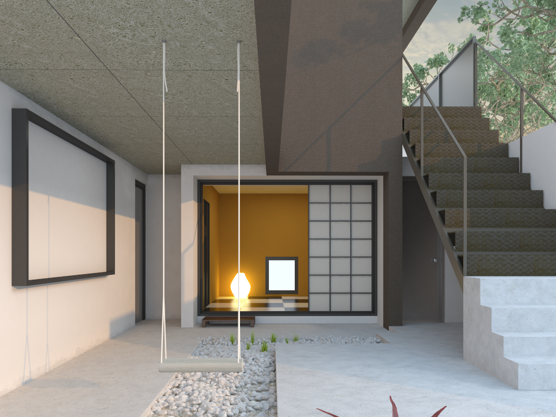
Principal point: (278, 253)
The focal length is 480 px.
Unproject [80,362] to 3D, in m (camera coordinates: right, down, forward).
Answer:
(-1.79, 0.99, 4.36)

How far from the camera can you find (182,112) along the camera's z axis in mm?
4066

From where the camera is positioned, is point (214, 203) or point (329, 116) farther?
point (214, 203)

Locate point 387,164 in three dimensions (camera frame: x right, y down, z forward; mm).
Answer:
(1403, -1142, 6149)

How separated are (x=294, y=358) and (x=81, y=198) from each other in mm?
2557

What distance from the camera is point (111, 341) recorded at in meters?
5.41

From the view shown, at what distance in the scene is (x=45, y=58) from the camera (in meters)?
2.94

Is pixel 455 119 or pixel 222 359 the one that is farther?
pixel 455 119

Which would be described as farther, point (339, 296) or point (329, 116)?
point (339, 296)

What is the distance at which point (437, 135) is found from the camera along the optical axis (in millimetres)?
5922

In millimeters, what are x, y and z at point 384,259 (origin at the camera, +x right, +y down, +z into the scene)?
(1419, 73, 6406)

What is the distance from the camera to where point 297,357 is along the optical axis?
4.29 metres

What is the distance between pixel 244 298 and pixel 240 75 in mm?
6345

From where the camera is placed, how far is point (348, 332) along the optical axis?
6007 millimetres

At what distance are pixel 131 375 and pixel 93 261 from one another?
5.26ft

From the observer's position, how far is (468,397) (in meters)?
3.10

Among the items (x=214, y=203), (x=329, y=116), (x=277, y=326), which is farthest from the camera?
(x=214, y=203)

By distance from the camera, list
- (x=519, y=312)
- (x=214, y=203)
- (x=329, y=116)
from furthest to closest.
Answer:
1. (x=214, y=203)
2. (x=329, y=116)
3. (x=519, y=312)

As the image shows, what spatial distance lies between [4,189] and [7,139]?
0.36 m

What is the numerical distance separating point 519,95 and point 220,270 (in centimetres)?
777

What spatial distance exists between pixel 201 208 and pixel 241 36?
4.36 meters

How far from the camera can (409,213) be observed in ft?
21.6

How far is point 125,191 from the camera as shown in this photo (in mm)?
6149
